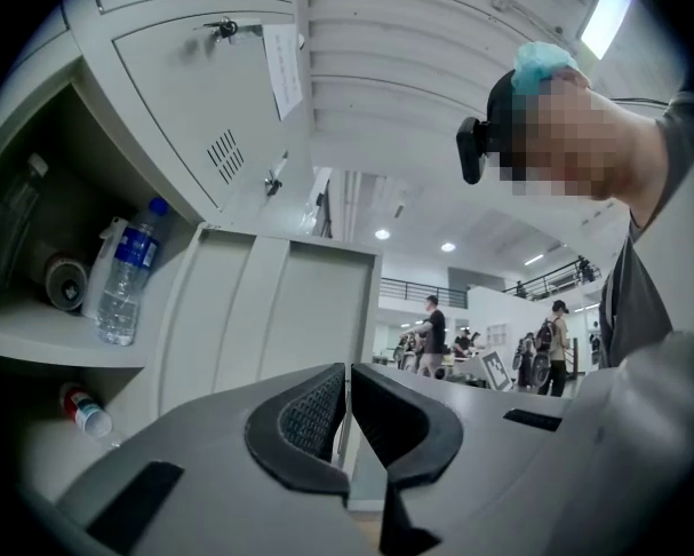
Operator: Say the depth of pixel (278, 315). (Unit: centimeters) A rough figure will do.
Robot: 18
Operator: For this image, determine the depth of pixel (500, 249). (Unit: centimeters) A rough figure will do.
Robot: 501
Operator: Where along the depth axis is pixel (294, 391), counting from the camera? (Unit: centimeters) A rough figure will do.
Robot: 7
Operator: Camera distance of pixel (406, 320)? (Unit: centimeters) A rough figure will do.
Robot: 642
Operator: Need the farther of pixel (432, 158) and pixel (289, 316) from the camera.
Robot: pixel (432, 158)
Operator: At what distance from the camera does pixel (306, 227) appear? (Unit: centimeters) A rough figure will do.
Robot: 97
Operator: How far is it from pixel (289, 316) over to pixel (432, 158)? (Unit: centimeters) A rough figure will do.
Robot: 178
